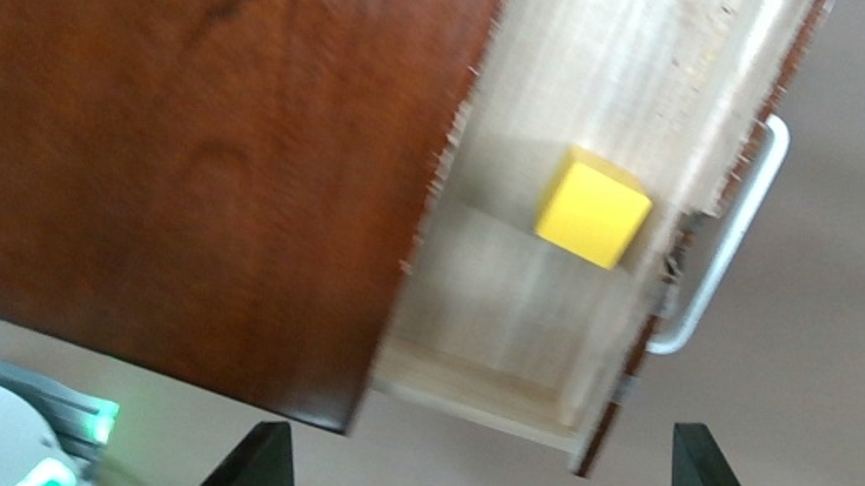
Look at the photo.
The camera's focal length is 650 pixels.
### Suppose a calibration error shifted a marker from the yellow block at x=596, y=203 to the handle. In which direction is the shift, left or right?
Right

### Which direction should a lid resting on the yellow block at x=596, y=203 be shifted in the image to cover the handle instead, right or left?
Right

### Viewed in portrait after an anticlockwise quarter-turn, does the drawer at x=656, y=29 lie toward the top or bottom?
Top

